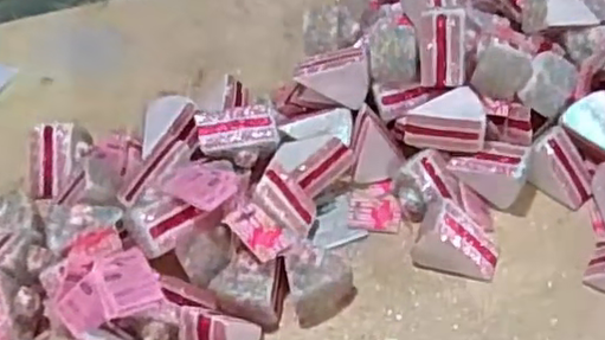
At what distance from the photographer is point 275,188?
2.552 feet

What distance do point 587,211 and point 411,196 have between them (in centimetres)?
20.1

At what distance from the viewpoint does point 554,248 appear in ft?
2.512

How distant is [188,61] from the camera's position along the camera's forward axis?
1.086 meters

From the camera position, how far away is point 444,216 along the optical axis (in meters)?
0.763

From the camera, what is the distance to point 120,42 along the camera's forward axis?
44.52 inches

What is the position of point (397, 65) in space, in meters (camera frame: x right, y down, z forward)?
(0.110, -0.121, 0.832)

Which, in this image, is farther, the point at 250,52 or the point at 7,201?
the point at 250,52

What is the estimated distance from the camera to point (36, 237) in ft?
2.736

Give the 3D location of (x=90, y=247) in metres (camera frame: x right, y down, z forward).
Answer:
(-0.200, 0.073, 0.771)

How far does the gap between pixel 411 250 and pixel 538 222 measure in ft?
0.485

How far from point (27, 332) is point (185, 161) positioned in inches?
8.61

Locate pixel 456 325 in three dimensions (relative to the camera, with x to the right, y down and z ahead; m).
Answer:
(0.156, 0.157, 0.730)

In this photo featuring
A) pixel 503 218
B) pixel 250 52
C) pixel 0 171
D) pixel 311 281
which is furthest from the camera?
pixel 250 52

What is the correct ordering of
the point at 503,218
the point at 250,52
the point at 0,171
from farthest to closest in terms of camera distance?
the point at 250,52
the point at 0,171
the point at 503,218

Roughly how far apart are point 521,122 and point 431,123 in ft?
0.380

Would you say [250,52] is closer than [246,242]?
No

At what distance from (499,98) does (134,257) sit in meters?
0.426

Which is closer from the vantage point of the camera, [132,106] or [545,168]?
[545,168]

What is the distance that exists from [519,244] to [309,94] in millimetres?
299

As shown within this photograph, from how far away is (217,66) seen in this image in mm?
1075

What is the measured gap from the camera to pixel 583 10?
0.835 m

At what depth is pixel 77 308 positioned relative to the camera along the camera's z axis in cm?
74.9
